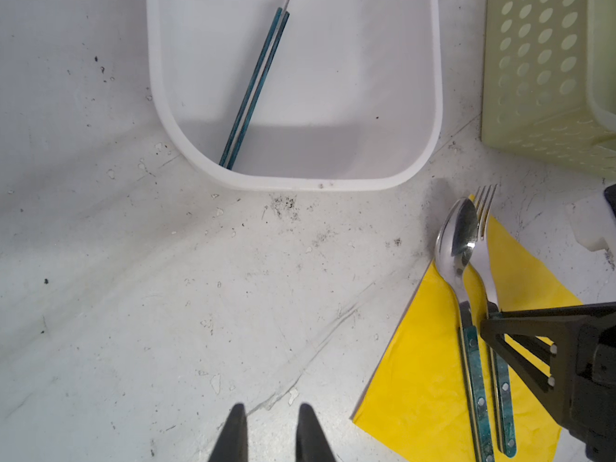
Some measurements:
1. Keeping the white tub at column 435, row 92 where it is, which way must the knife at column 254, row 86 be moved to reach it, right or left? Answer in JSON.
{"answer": "right"}
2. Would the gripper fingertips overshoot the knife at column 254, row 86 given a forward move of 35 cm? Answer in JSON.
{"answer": true}
